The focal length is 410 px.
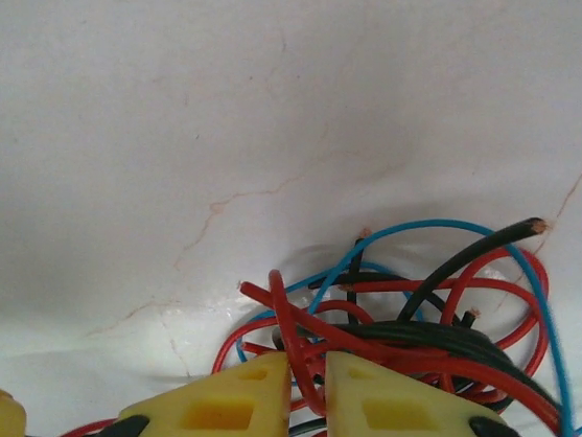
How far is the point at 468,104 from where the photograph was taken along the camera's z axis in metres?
0.116

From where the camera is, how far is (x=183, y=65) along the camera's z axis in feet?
0.405

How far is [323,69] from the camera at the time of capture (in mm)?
119

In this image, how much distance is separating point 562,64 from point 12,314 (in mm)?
214

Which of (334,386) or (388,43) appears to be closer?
(334,386)

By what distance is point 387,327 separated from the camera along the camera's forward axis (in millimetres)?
108

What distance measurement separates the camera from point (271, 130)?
127mm

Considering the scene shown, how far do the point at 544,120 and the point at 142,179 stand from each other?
126 mm

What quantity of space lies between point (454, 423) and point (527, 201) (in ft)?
0.288

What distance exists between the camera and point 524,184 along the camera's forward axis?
4.82 inches

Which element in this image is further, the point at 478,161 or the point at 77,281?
the point at 77,281

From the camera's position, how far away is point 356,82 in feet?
0.389

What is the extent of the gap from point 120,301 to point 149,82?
0.084m

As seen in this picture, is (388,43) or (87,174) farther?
(87,174)

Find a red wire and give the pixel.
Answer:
(284, 325)

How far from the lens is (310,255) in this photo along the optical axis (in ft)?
0.463

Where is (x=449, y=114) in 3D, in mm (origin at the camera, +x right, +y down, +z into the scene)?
(46, -30, 118)

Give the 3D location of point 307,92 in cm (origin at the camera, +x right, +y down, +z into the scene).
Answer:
(0.5, -3.7, 12.1)
